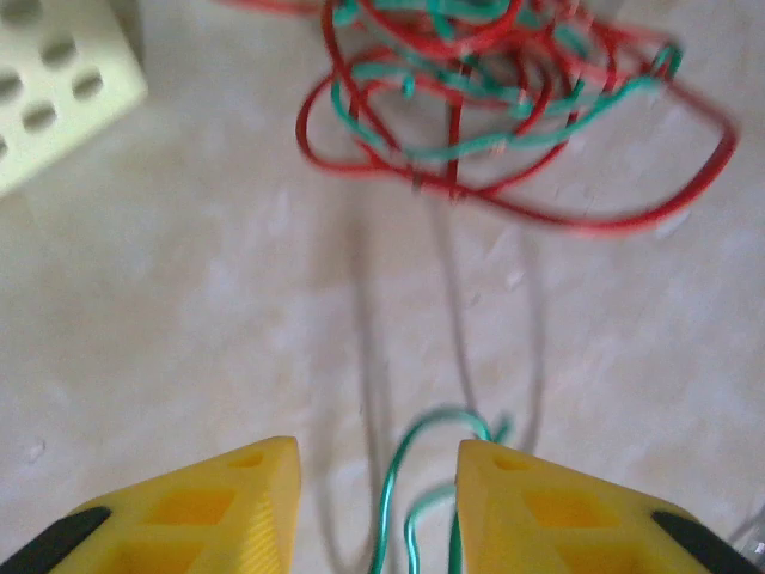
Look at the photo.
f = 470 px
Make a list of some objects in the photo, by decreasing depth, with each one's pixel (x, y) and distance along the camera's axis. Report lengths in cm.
1. red wire: [545, 72], 16.3 cm
2. green wire: [454, 79], 15.6 cm
3. green wire: [479, 428], 15.0 cm
4. white perforated block: [68, 69], 11.3 cm

